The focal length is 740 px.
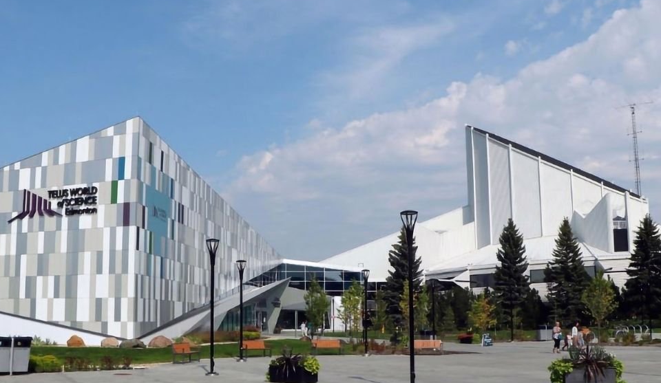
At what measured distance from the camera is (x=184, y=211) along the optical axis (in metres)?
54.9

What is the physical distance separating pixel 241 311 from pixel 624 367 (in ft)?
47.4

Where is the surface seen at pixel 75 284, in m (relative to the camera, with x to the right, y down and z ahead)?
(-15.35, 5.59, 44.64)

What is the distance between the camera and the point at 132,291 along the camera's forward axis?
4388 centimetres

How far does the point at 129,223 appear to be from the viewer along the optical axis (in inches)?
1745

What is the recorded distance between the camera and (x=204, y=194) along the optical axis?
6220 centimetres

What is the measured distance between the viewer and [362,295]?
220 ft

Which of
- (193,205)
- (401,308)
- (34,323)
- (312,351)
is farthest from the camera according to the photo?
(401,308)

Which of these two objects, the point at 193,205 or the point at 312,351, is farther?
the point at 193,205

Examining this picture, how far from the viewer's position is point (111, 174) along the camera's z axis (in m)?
44.6

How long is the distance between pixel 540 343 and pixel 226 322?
24.8 meters

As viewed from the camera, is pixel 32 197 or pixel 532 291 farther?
pixel 532 291

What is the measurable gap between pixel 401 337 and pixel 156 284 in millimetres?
16295

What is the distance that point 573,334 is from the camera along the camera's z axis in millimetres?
31935

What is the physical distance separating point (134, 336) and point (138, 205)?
781 cm

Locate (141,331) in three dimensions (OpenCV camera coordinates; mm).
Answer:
(-11483, 8492, 45071)

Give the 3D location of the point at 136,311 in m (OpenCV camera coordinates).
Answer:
(-11.55, 7.18, 44.19)

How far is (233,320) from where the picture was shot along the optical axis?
6153 cm

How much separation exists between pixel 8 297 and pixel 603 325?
48.7 meters

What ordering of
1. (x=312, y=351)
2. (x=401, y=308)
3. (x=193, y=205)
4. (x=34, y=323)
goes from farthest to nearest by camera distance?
(x=401, y=308)
(x=193, y=205)
(x=34, y=323)
(x=312, y=351)

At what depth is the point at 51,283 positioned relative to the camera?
4518 cm

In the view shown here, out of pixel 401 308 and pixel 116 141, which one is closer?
pixel 116 141

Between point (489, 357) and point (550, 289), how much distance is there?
4370cm
